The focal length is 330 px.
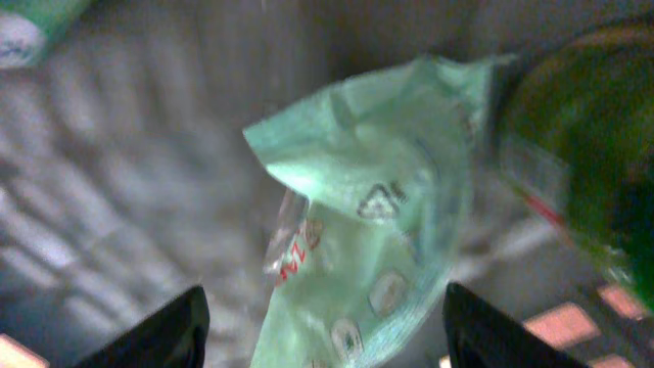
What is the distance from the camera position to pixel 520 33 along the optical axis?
0.110 meters

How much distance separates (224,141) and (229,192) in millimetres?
22

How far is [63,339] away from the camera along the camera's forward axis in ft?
0.552

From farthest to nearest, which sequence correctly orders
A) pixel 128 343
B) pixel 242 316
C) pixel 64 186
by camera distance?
pixel 242 316, pixel 64 186, pixel 128 343

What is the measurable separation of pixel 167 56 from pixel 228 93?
0.92 inches

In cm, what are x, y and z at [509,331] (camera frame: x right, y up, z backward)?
(3.8, -3.1, -6.9)

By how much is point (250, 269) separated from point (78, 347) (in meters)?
0.106

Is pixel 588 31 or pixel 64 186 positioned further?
pixel 64 186

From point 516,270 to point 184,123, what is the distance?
160 mm

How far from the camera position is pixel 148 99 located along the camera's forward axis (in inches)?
4.70

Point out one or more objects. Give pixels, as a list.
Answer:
- crumpled green pouch [378, 225]
- dark green rounded container [592, 133]

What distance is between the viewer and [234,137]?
0.412 feet

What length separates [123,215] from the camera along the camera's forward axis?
5.49 inches

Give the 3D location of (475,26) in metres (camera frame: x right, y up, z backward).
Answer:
(0.049, 0.053, -0.109)

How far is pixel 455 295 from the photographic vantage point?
0.089 meters

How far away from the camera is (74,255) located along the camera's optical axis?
14.7 cm

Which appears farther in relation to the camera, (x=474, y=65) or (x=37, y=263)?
(x=37, y=263)

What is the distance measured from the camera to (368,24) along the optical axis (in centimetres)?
10.9
